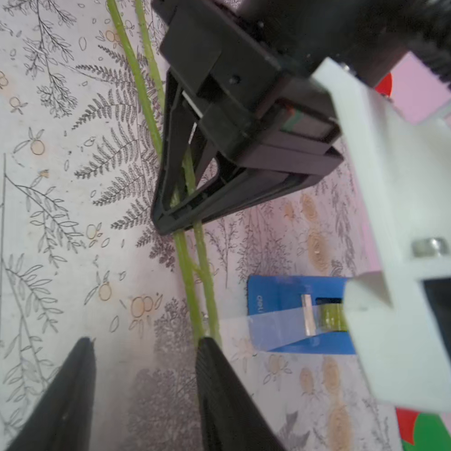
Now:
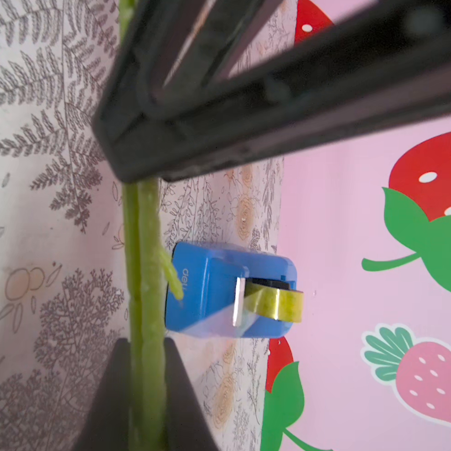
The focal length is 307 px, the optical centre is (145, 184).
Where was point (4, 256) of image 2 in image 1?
[127, 289]
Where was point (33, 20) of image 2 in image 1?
[124, 151]
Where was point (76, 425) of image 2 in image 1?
[192, 417]
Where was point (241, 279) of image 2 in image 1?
[306, 298]
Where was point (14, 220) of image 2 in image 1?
[130, 267]
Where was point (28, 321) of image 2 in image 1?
[147, 332]
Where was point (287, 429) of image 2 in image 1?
out of view
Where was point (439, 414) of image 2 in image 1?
out of view
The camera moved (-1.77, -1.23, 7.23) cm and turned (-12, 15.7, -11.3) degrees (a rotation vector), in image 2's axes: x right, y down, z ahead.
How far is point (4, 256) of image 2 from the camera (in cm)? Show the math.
In image 1: (127, 289)
Lens distortion: small, but non-square pixels can throw off triangulation
Depth ≈ 11.3 cm
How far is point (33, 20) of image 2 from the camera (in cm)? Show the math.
In image 1: (124, 151)
Lens distortion: small, but non-square pixels can throw off triangulation
Depth ≈ 12.1 cm
